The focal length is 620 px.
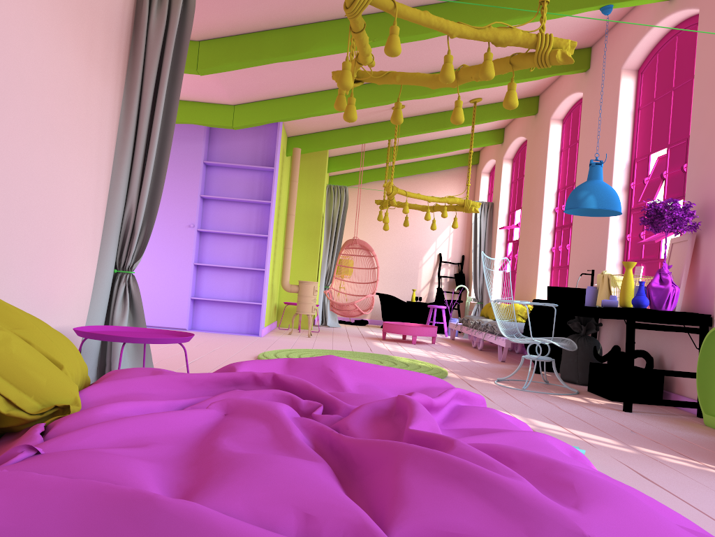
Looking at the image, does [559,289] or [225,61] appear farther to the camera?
[559,289]

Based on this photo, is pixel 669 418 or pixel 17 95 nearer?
pixel 17 95

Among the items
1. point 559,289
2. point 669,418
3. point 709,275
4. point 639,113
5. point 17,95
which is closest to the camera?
point 17,95

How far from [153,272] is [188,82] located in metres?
2.74

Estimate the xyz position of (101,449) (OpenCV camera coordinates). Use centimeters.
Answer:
(-53, 36, 129)

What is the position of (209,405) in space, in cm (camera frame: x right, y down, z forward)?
(-41, 36, 170)

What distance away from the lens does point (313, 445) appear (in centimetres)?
157

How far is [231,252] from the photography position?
8.75 m

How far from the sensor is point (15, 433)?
66.1 inches

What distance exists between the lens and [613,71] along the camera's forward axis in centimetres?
723

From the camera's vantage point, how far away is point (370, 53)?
420 centimetres

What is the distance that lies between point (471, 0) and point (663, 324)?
346cm

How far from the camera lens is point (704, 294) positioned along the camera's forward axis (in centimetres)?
507

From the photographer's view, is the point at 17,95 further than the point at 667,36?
No

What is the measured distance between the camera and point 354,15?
3619mm

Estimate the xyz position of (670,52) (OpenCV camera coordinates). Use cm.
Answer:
(323, -230, 639)

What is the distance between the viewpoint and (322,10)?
5.55m

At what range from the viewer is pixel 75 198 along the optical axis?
3411 mm

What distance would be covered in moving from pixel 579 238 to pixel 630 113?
5.25 feet

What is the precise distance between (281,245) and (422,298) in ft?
15.7

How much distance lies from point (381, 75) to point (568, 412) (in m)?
2.93

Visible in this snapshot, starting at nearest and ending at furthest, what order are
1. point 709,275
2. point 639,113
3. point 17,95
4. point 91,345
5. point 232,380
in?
1. point 232,380
2. point 17,95
3. point 91,345
4. point 709,275
5. point 639,113

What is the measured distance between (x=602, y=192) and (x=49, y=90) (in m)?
4.63
